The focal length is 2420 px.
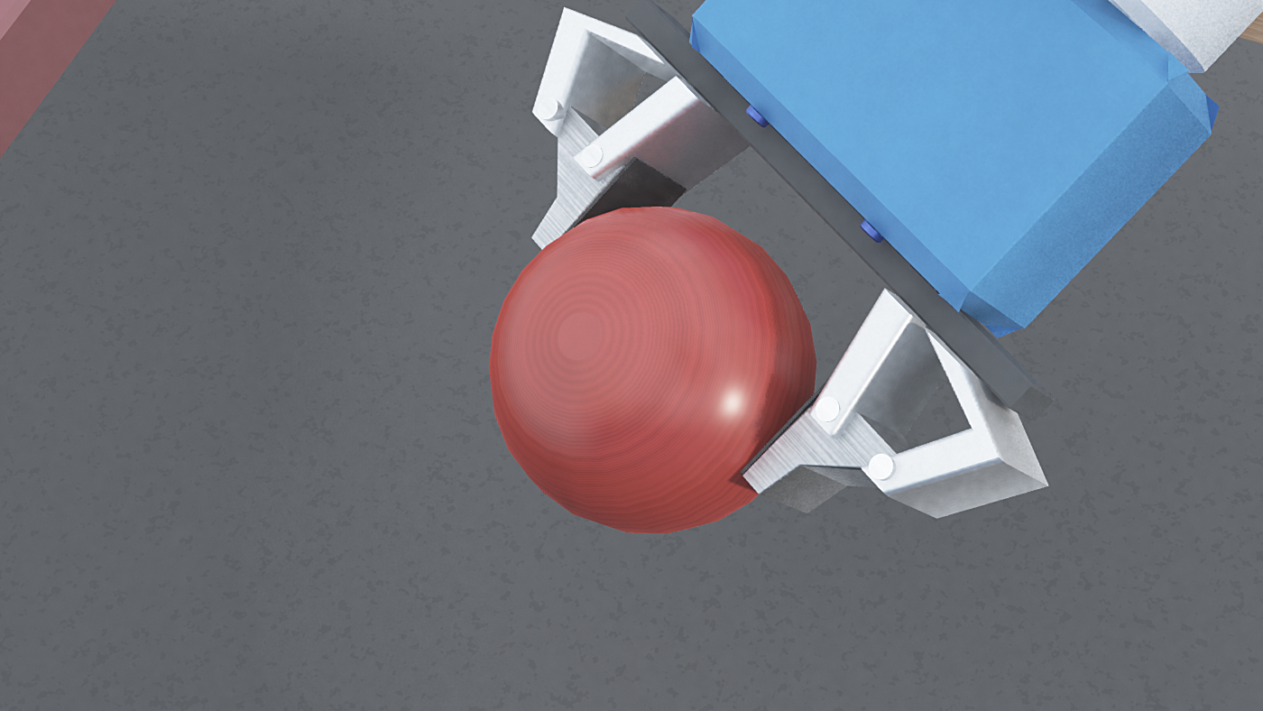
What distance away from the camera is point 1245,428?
1.876 ft

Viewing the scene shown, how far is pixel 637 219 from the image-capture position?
0.444 m

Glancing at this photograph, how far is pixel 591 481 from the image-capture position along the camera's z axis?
43.7 cm

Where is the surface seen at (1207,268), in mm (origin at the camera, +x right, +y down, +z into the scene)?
(143, -22, 601)

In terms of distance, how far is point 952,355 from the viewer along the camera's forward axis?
0.421m

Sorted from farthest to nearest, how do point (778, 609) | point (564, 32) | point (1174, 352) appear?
point (1174, 352)
point (778, 609)
point (564, 32)

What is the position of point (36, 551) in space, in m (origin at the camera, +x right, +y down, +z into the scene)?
(-0.136, 0.045, 0.552)

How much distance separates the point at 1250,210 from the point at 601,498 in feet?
0.804

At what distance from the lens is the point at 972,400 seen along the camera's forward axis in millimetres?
417

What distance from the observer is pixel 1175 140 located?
42.8cm

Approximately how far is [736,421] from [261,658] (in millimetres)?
154

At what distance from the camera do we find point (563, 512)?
1.831 feet

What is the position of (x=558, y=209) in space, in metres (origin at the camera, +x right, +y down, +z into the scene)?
(-0.014, -0.028, 0.468)

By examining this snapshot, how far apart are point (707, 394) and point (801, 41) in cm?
7.0

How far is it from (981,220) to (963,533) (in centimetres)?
14.8

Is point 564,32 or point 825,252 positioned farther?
point 825,252

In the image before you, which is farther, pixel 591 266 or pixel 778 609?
pixel 778 609

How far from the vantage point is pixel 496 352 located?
1.472 feet

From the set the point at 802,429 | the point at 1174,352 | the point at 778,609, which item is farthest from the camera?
the point at 1174,352

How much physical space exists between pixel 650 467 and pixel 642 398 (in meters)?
0.013

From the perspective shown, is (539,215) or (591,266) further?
(539,215)

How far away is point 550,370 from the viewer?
435mm

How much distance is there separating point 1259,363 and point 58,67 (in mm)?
839
